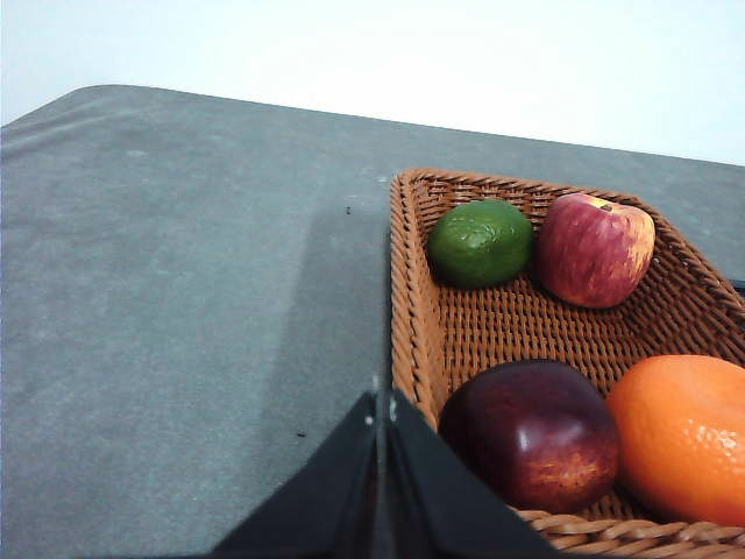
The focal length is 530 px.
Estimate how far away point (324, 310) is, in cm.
34.4
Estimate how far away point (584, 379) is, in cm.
21.7
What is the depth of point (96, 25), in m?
0.648
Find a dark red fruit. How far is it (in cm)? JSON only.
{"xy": [532, 434], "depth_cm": 19.0}
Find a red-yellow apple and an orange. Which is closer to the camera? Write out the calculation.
Red-yellow apple: at (594, 247), depth ≈ 32.5 cm
Orange: at (681, 437), depth ≈ 20.4 cm
Comparison: 20.4 < 32.5
Answer: orange
